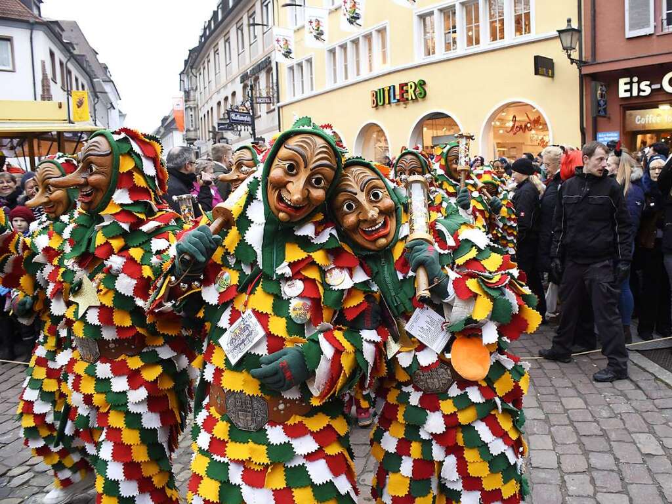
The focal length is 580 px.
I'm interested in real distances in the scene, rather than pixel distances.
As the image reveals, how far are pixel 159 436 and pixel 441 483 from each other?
4.57ft

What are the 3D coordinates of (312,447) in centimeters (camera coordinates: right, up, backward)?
(-8, -69, -204)

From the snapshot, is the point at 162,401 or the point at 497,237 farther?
the point at 497,237

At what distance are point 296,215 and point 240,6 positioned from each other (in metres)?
30.6

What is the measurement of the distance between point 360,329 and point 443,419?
0.58m

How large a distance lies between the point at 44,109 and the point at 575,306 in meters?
11.6

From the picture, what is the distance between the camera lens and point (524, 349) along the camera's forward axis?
616cm

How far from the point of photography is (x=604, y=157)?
16.1 ft

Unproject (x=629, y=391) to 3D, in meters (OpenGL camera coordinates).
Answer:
(2.46, -1.16, -4.81)

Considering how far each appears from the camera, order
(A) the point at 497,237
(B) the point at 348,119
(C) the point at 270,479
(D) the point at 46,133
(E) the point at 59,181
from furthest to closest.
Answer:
1. (B) the point at 348,119
2. (D) the point at 46,133
3. (A) the point at 497,237
4. (E) the point at 59,181
5. (C) the point at 270,479

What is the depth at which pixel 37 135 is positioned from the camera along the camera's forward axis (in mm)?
11594

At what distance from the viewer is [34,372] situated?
351 centimetres

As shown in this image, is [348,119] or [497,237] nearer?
[497,237]

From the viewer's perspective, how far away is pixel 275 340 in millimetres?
2027

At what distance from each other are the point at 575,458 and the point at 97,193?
3.31 meters

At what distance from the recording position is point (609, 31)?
42.5ft

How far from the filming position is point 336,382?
1990 mm

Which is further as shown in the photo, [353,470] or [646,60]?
[646,60]

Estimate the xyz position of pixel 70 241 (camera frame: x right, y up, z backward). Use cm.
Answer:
(-137, 5, -296)

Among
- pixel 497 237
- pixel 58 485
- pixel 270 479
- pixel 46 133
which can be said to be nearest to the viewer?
pixel 270 479

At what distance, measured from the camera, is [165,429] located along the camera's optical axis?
292 cm

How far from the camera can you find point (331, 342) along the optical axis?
78.0 inches

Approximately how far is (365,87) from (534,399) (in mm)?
17039
